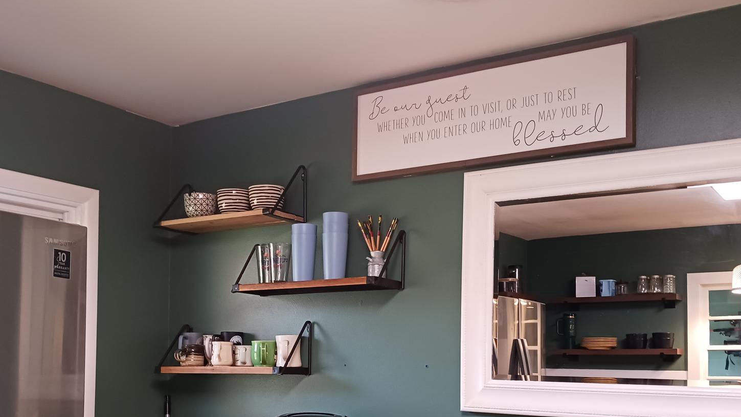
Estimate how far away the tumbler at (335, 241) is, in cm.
275.0
